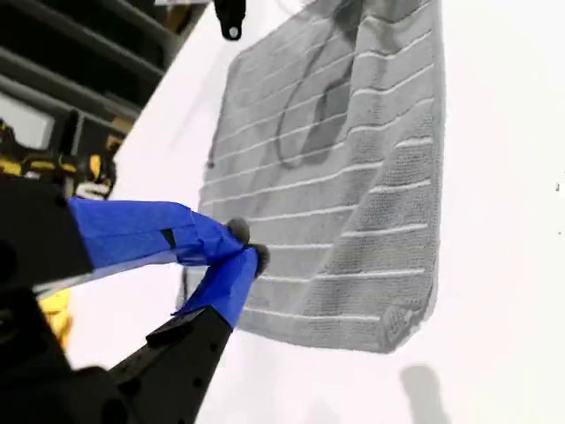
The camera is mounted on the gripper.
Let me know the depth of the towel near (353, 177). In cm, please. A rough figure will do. Around 26 cm.
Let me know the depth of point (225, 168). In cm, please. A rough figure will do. Around 39 cm.
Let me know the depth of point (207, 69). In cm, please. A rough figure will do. Around 48 cm.
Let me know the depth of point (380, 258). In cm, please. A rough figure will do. Around 23 cm.
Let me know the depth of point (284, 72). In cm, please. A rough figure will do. Around 36 cm.
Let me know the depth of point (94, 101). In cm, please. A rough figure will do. Around 264 cm.
